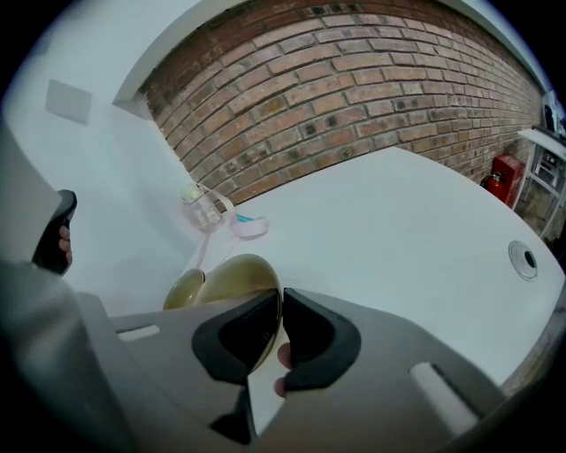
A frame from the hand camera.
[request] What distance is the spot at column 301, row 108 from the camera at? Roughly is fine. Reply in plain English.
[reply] The distance between the lens and the spot at column 301, row 108 is 35 cm.
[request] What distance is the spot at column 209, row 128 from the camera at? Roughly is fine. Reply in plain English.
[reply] The distance between the lens and the spot at column 209, row 128 is 38 cm.
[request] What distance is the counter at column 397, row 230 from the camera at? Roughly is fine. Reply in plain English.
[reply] The distance between the lens and the counter at column 397, row 230 is 17 cm.
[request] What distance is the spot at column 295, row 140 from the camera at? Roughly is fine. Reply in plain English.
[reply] The distance between the lens and the spot at column 295, row 140 is 41 cm.
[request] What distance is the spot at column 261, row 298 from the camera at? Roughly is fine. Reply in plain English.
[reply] The distance between the lens and the spot at column 261, row 298 is 9 cm.
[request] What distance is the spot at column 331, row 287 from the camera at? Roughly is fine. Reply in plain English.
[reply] The distance between the lens and the spot at column 331, row 287 is 16 cm.
